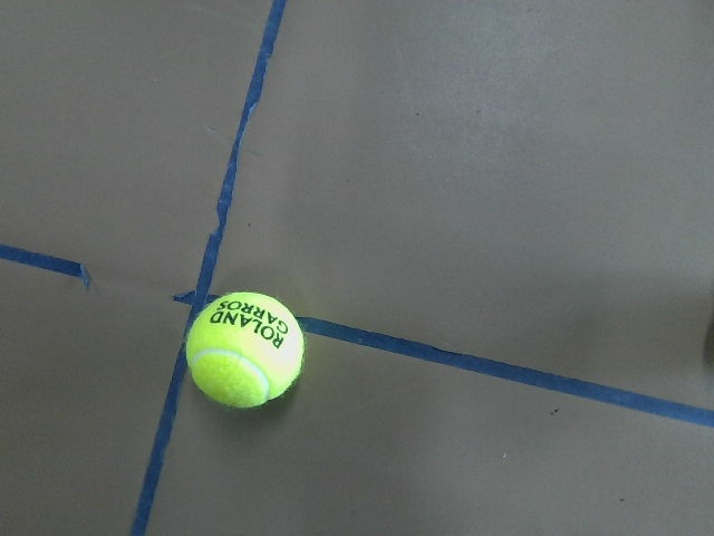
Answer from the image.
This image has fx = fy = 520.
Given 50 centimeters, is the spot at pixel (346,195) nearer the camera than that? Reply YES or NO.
YES
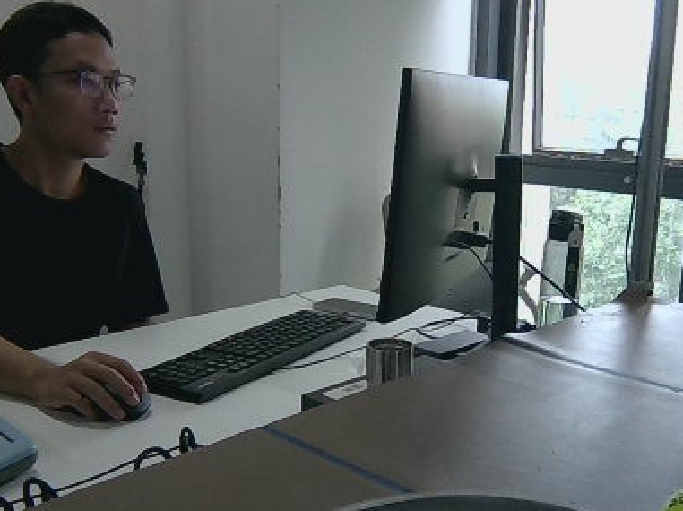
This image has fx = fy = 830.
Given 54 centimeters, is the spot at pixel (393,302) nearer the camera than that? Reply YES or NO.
NO
